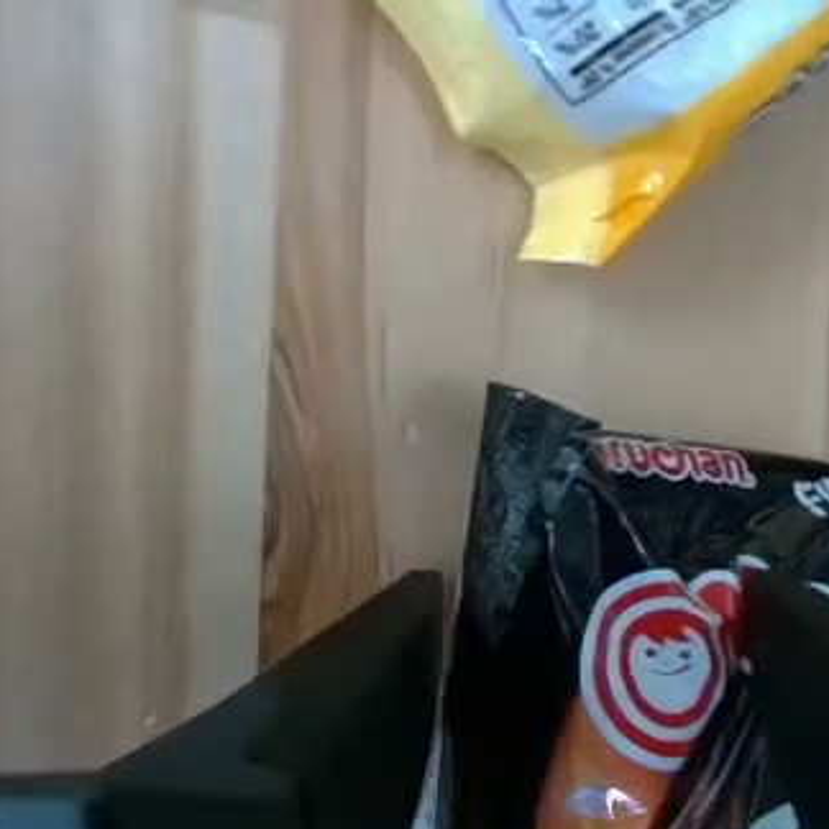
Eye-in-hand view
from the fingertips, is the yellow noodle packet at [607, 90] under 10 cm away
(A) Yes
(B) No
A

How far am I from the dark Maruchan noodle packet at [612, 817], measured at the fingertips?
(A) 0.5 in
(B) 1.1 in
B

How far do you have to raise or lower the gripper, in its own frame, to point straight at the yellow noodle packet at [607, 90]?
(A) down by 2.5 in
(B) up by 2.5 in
B

